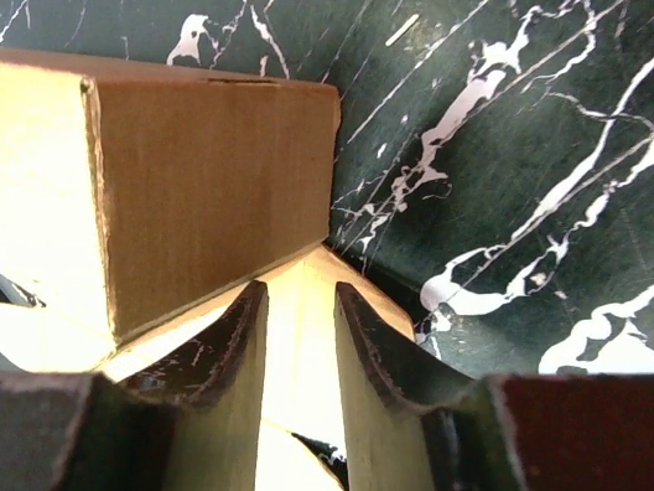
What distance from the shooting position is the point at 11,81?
0.091m

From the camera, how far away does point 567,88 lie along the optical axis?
0.410 ft

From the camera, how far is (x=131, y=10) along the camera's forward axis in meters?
0.190

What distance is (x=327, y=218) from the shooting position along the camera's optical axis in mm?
169

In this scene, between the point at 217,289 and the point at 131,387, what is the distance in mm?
53

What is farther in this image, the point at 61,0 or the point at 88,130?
the point at 61,0

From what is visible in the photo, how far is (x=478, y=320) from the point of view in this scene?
0.153 m

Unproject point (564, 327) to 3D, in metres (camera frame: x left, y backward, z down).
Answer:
(-0.068, -0.141, 0.024)

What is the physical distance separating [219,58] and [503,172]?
10.8 centimetres

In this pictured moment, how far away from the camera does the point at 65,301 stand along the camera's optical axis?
10.2 centimetres

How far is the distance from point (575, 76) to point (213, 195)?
95 mm

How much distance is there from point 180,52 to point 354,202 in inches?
3.60

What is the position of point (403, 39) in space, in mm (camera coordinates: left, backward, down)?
(-22, -142, -61)

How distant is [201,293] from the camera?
0.386ft

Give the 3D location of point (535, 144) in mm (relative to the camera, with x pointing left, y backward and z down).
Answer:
(-56, -132, -27)

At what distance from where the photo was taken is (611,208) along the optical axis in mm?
128

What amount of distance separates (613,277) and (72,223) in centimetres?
13.3

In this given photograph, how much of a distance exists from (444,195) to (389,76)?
0.130 ft

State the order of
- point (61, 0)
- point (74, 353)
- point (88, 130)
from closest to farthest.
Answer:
point (88, 130)
point (61, 0)
point (74, 353)

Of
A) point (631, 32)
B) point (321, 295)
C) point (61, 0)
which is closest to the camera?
point (631, 32)

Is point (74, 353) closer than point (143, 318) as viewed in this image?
No

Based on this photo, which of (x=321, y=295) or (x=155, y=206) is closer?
(x=155, y=206)

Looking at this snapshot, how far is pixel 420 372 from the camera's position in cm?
8.2
